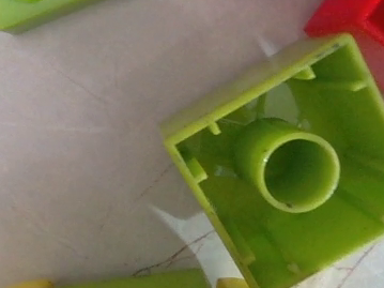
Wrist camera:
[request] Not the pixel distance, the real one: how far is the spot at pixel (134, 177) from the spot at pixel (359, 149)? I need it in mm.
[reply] 43 millimetres
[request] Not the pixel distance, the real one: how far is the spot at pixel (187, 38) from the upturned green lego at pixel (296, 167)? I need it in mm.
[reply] 32 millimetres
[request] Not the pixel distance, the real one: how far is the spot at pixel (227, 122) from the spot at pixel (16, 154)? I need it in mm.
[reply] 44 millimetres
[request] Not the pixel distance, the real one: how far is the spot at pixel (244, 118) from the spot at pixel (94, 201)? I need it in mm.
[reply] 35 millimetres
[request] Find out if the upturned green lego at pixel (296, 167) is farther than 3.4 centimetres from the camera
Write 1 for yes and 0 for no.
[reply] 1
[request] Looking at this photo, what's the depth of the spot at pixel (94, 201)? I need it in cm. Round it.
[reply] 9 centimetres
